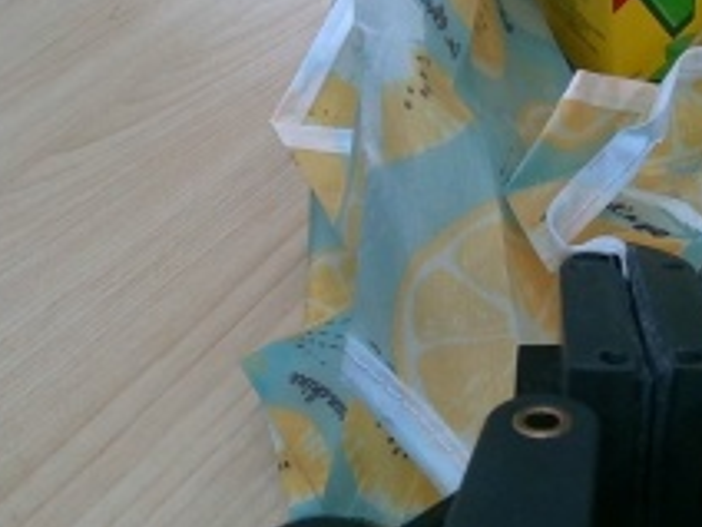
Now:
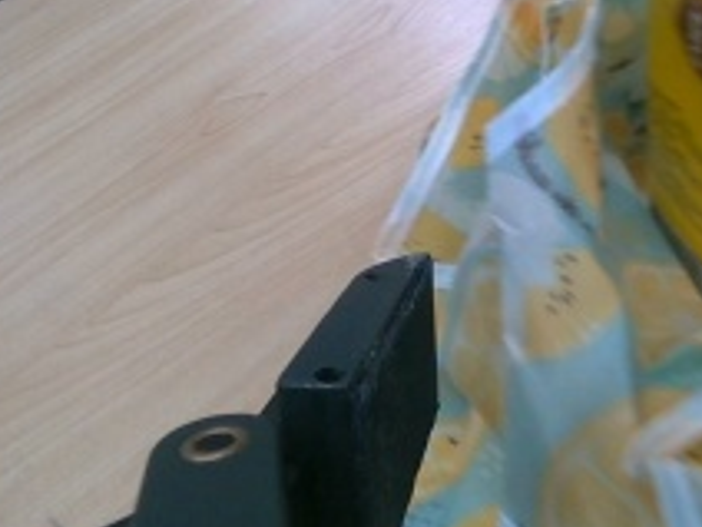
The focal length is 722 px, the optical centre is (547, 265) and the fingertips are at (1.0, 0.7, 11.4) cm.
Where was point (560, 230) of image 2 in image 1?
[425, 31]
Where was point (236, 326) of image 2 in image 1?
[150, 185]
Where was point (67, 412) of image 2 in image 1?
out of view
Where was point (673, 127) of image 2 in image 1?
out of view
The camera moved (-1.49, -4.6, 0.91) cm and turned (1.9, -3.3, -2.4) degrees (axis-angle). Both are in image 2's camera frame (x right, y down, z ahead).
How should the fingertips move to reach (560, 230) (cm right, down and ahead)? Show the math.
Match in image 1: (425, 31)
Lens distortion: small
Without the rotation = (425, 31) rotated by (-1.9, 3.3, 2.4) degrees = (478, 55)
Parallax in y = 55 - 230 = -175 px
Pixels from centre = 55 - 265 = -210 px
Depth = (focal length * move down - pixels from centre * move ahead) / parallax = (722 * (-4.6) - (-210) * 0.91) / (-175) = (-3321.2 - (-191.1)) / (-175) = -3130.1 / (-175) = 17.9 cm
Right of the camera = (x - centre x) * depth / focal length = (560 - 547) * 17.9 / 722 = 0.3 cm
Down from the camera = (y - centre y) * depth / focal length = (230 - 265) * 17.9 / 722 = -0.9 cm
Offset = (right, down, depth) - fingertips = (0.3, -0.9, 17.9) - (1.0, 0.7, 11.4) = (-0.7, -1.6, 6.5) cm
Between the fingers? no
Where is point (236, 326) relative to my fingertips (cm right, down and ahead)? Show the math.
Match in image 1: (150, 185)
Lens distortion: small
Without the rotation = (150, 185) rotated by (-1.9, 3.3, 2.4) degrees = (207, 196)
Parallax in y = 196 - 326 = -130 px
Pixels from centre = 196 - 265 = -69 px
Depth = (focal length * move down - pixels from centre * move ahead) / parallax = (722 * (-4.6) - (-69) * 0.91) / (-130) = (-3321.2 - (-62.79)) / (-130) = -3258.41 / (-130) = 25.1 cm
Right of the camera = (x - centre x) * depth / focal length = (236 - 547) * 25.1 / 722 = -10.8 cm
Down from the camera = (y - centre y) * depth / focal length = (326 - 265) * 25.1 / 722 = 2.1 cm
Offset = (right, down, depth) - fingertips = (-10.8, 2.1, 25.1) - (1.0, 0.7, 11.4) = (-11.8, 1.4, 13.7) cm
Between the fingers? no
